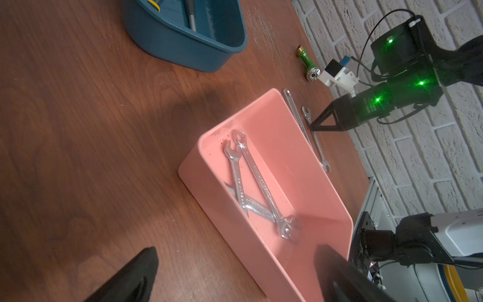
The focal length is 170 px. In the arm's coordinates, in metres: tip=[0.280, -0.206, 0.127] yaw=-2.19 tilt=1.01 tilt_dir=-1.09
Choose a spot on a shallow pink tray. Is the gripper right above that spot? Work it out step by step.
Shallow pink tray: at (314, 201)
Going straight down, the gripper lands at: (176, 237)
Error right in the image ≈ 0.210 m
Error up in the image ≈ 0.045 m
Image right, in the arm's axes = (cos(yaw), sin(yaw)) = (cos(-2.19), sin(-2.19)) = (-0.580, -0.814)
Image up, in the arm's axes = (-sin(yaw), cos(yaw)) = (0.814, -0.580)
Move = error right * image right + error up * image up = 0.210 * (-0.580, -0.814) + 0.045 * (0.814, -0.580) = (-0.085, -0.197) m
New position = tip + move = (0.280, -0.206) + (-0.085, -0.197) = (0.195, -0.403) m
Length of the move = sqrt((-0.085)^2 + (-0.197)^2) = 0.215 m
Lined up (within 0.02 m)? 0.215 >= 0.02, so no
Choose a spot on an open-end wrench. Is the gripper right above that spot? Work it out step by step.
Open-end wrench: at (234, 154)
Going straight down, the gripper lands at: (176, 237)
Error right in the image ≈ 0.068 m
Error up in the image ≈ 0.104 m
Image right, in the arm's axes = (cos(yaw), sin(yaw)) = (cos(-2.19), sin(-2.19)) = (-0.580, -0.814)
Image up, in the arm's axes = (-sin(yaw), cos(yaw)) = (0.814, -0.580)
Move = error right * image right + error up * image up = 0.068 * (-0.580, -0.814) + 0.104 * (0.814, -0.580) = (0.045, -0.116) m
New position = tip + move = (0.280, -0.206) + (0.045, -0.116) = (0.325, -0.322) m
Length of the move = sqrt(0.045^2 + (-0.116)^2) = 0.124 m
Lined up (within 0.02 m)? 0.124 >= 0.02, so no
